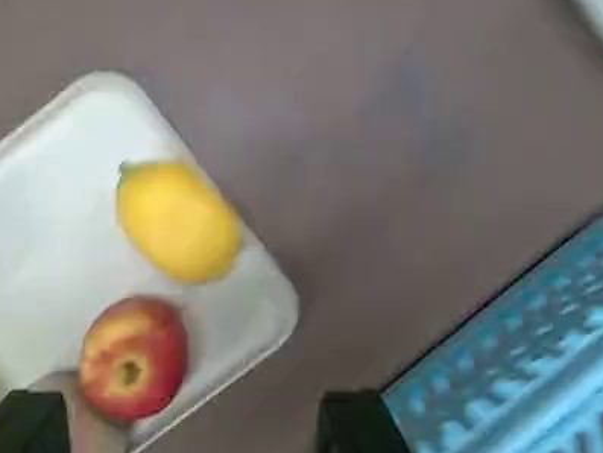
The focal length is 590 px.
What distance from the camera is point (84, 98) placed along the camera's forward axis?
376mm

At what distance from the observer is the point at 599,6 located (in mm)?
417

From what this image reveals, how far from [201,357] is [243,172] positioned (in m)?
0.13

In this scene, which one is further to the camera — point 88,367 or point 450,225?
point 450,225

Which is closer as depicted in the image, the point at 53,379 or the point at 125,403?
the point at 125,403

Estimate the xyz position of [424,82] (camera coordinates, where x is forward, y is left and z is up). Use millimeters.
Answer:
(408, -82, 97)

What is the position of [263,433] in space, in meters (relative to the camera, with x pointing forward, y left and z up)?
(0.410, 0.027, -0.145)

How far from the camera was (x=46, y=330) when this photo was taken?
0.38 meters

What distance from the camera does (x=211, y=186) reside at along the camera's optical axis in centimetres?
35.6

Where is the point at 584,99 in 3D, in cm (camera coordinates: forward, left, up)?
(42.3, -19.2, 8.7)

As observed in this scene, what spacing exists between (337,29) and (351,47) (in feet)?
0.05

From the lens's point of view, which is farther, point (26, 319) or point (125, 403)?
point (26, 319)

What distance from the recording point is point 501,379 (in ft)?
1.00

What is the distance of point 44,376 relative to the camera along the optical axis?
382 millimetres

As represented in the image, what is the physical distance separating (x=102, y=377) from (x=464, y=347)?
0.743 feet

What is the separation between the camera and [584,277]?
349 mm

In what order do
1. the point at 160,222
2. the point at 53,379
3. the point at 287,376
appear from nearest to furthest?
the point at 160,222 < the point at 53,379 < the point at 287,376

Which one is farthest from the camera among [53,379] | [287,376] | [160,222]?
[287,376]

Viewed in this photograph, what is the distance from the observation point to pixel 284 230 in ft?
1.32

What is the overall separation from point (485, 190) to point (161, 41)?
0.794 feet

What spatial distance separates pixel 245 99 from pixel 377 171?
102 millimetres

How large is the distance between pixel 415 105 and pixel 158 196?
0.615ft

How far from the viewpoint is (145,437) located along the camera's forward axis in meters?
0.40
